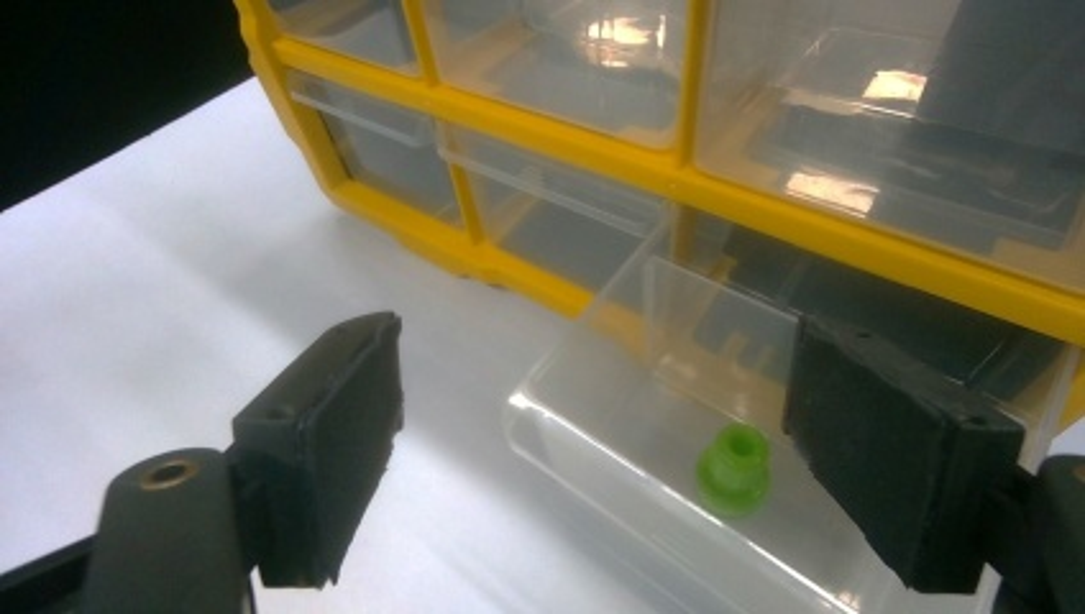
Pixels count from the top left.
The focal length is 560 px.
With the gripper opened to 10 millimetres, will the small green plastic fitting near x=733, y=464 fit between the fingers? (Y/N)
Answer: N
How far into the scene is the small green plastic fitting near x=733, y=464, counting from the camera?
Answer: about 186 millimetres
